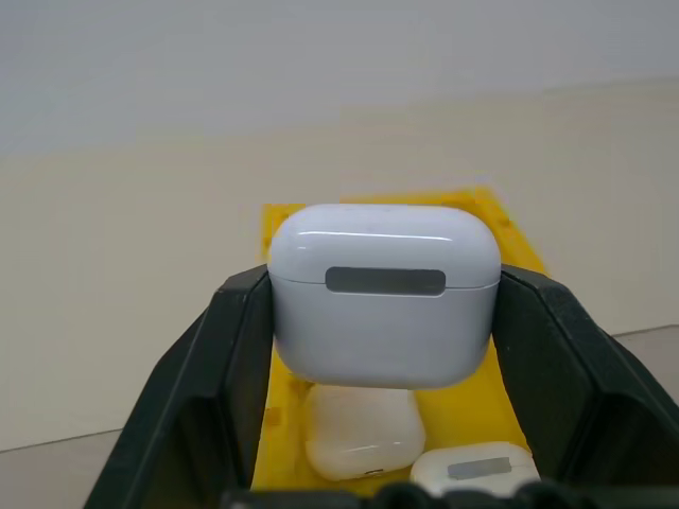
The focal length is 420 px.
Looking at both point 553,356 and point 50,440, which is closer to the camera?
point 553,356

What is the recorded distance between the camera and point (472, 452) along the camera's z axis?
15.8 centimetres

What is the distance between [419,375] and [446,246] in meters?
0.029

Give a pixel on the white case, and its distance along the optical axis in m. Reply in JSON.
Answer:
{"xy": [383, 296], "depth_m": 0.085}

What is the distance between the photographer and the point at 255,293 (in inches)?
3.21

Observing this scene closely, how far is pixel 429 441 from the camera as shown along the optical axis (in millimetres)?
172

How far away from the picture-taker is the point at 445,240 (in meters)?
0.082

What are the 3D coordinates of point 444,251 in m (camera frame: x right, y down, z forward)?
(0.020, -0.001, 0.081)

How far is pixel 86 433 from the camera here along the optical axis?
189 mm

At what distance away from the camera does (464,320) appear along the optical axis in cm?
8.5

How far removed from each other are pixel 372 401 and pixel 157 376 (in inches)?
4.95

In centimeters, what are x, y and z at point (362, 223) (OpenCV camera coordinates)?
(0.5, -0.7, 8.6)

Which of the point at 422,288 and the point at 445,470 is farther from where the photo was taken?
the point at 445,470

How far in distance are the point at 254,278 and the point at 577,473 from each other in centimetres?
6.7

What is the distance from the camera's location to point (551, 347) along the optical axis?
0.221 feet

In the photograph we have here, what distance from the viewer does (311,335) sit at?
89 mm

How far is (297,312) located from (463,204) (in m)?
0.153
